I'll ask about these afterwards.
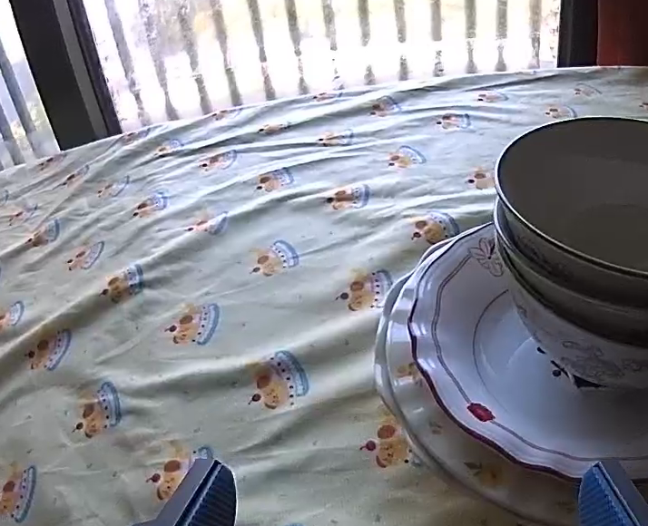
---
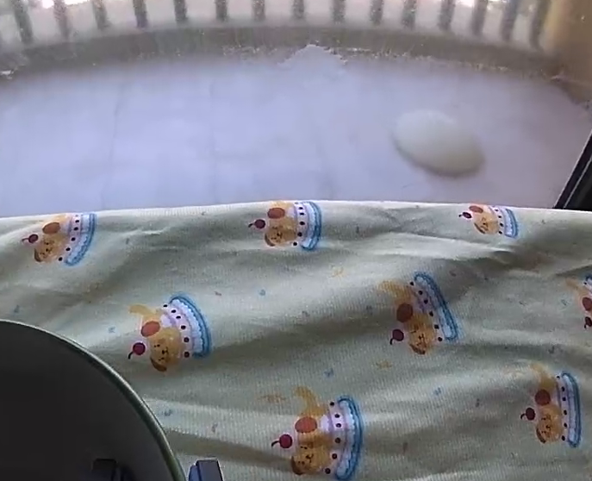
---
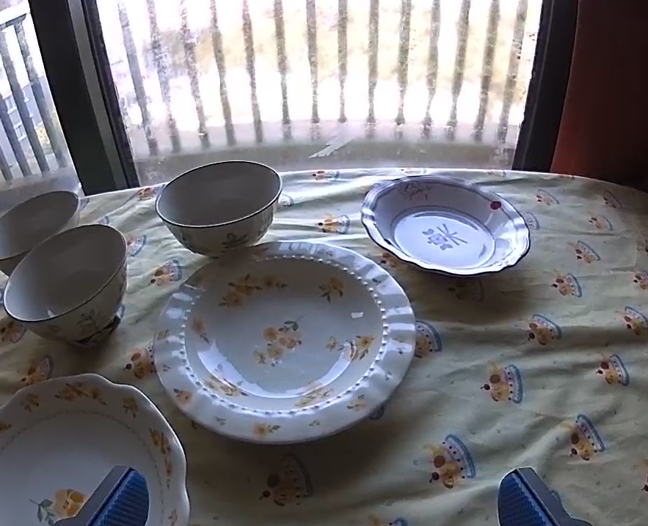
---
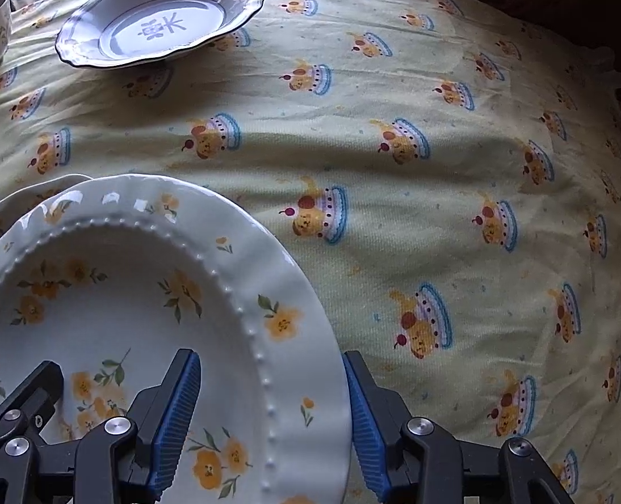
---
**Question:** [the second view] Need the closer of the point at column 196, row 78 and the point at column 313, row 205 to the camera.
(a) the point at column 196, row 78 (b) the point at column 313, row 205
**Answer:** (b) the point at column 313, row 205

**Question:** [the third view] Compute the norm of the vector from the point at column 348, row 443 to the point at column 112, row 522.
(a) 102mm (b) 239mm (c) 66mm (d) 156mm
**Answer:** (b) 239mm

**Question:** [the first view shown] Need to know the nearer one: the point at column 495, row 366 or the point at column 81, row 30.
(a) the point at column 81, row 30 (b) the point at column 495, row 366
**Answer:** (b) the point at column 495, row 366

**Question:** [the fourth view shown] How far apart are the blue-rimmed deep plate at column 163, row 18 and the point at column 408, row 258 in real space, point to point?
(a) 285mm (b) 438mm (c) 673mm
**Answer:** (a) 285mm

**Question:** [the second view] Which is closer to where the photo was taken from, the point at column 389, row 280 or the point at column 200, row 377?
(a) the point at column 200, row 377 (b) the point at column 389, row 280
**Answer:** (a) the point at column 200, row 377

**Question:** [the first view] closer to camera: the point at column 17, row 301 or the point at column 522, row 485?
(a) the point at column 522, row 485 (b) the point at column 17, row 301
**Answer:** (a) the point at column 522, row 485

